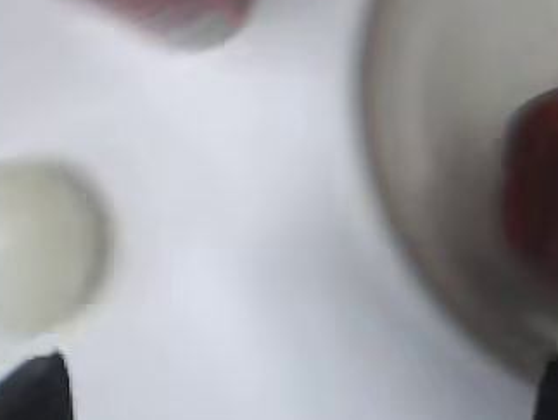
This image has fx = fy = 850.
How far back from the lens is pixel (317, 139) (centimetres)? 29.0 cm or so.
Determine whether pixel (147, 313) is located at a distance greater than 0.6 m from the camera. Nope
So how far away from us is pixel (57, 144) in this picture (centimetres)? I'd say 30.0 cm.
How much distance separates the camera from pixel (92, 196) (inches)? Somewhere near 11.8 in.
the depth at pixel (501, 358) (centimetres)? Close to 28.4 cm.
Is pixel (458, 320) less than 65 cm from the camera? Yep
